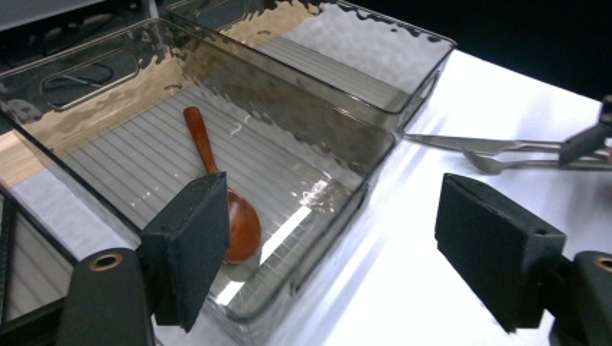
Depth to the spot at (91, 265), please. Use mm.
Answer:
By my estimate, the spot at (91, 265) is 61 millimeters from the camera.
Depth to the fork at pixel (520, 165), please. Use mm.
Answer:
By my estimate, the fork at pixel (520, 165) is 315 millimeters from the camera.
Depth to the spot at (287, 264), please. Use mm.
Answer:
By my estimate, the spot at (287, 264) is 232 millimeters from the camera.
Depth to the spot at (134, 202), please. Use mm.
Answer:
By my estimate, the spot at (134, 202) is 257 millimeters from the camera.
